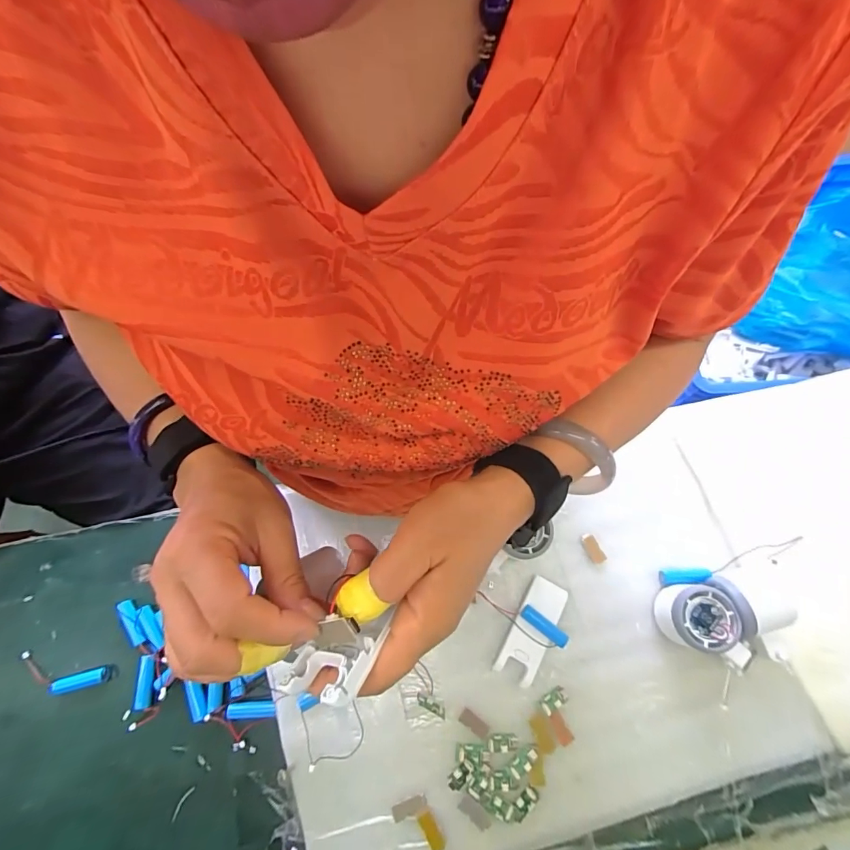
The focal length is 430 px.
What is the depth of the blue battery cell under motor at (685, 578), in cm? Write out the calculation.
Opposite edges: (658, 577), (713, 573)
Physical size ≈ 5.7 cm
Apparent size = √((713 - 658)² + (577 - 573)²) = 55 px
Depth = focal length × physical size / apparent size = 430 × 5.7 / 55 = 44.6 cm
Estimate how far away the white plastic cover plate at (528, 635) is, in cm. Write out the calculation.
Opposite edges: (565, 590), (520, 686)
Physical size ≈ 10.9 cm
Apparent size = √((565 - 520)² + (686 - 590)²) = 106 px
Depth = focal length × physical size / apparent size = 430 × 10.9 / 106 = 44.2 cm
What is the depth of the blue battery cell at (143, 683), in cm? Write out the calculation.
Opposite edges: (149, 654), (140, 712)
Physical size ≈ 6.1 cm
Apparent size = √((149 - 140)² + (712 - 654)²) = 59 px
Depth = focal length × physical size / apparent size = 430 × 6.1 / 59 = 44.5 cm
